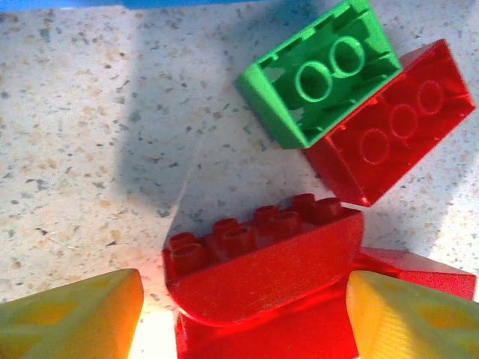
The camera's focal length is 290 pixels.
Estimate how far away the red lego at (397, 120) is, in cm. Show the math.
Physical size ≈ 6.6 cm
Endpoints: (328, 186), (456, 66)
Apparent size = sqrt((456 - 328)^2 + (186 - 66)^2) = 175 px
Depth = focal length * physical size / apparent size = 290 * 6.6 / 175 = 10.9 cm
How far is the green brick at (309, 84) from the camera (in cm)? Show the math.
Physical size ≈ 5.1 cm
Endpoints: (261, 118), (383, 34)
Apparent size = sqrt((383 - 261)^2 + (118 - 34)^2) = 148 px
Depth = focal length * physical size / apparent size = 290 * 5.1 / 148 = 10.0 cm
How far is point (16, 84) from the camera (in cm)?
8.9
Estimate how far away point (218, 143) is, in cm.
10.9
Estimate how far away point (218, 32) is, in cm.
10.6
